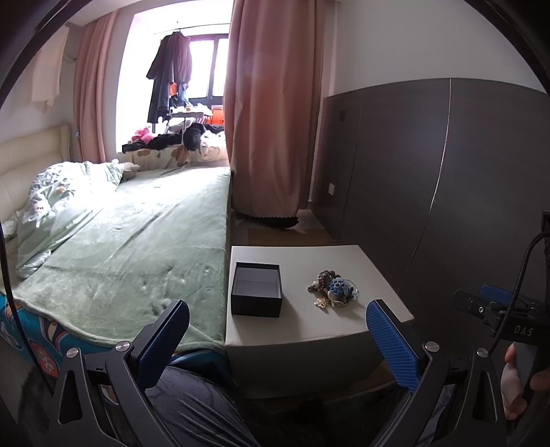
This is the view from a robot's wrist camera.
camera proximity the surface at x=177, y=193 vs the surface at x=195, y=134: surface at x=177, y=193
Euclidean the surface at x=149, y=178–the surface at x=195, y=134 (meters): 0.59
spatial distance the surface at x=355, y=116 to the surface at x=270, y=241 (meters): 1.10
the surface at x=149, y=178 range from camera (meters): 1.39
camera range to the surface at x=355, y=116 (meters): 1.20
